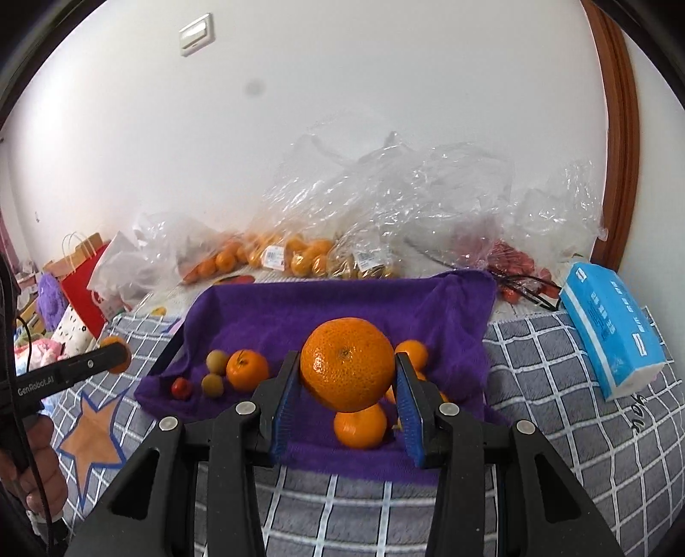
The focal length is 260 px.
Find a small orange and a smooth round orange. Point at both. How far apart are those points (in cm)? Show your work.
Small orange: pixel (246, 368), depth ≈ 22.5 cm
Smooth round orange: pixel (346, 358), depth ≈ 10.1 cm
Gap in the image plane ≈ 10.3 cm
Depth gap = 22.5 - 10.1 = 12.4 cm
Distance = √(gap in the image plane² + depth gap²) = √(10.3² + 12.4²) = 16.1 cm
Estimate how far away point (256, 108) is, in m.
0.366
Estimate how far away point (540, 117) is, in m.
0.277
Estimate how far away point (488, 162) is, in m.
0.198
